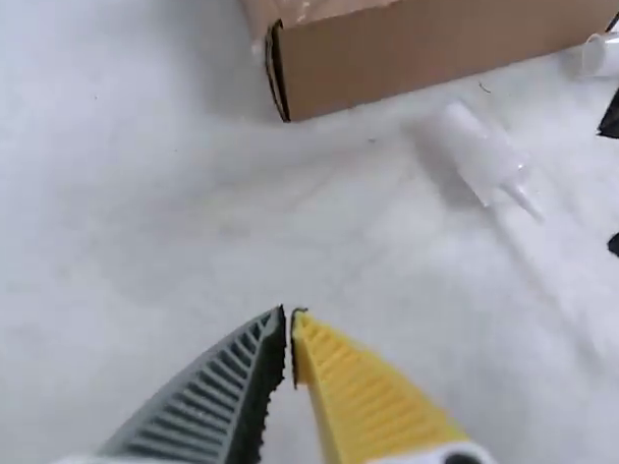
Q1. For point x=222, y=34 and point x=417, y=305, which is farther from the camera?
A1. Point x=222, y=34

Q2. What's the distance to point x=274, y=433 from the camera position?
A2. 15.2 cm

Q3. What distance separates point x=500, y=367 from the camera?
A3. 15.8 cm

Q4. Say how far point x=82, y=383 is from point x=222, y=34.
A4. 16.3 cm

Q5. Does point x=542, y=373 appear deeper in the image than point x=148, y=104?
A5. No

Q6. What depth would a depth sensor at the camera report for point x=82, y=383?
A6. 16.0 cm

Q7. What is the true 3D distance from point x=417, y=305 to point x=500, y=367?
A7. 3.4 cm

Q8. What is the direct line distance between point x=274, y=433 and point x=542, y=373?
A8. 9.3 cm

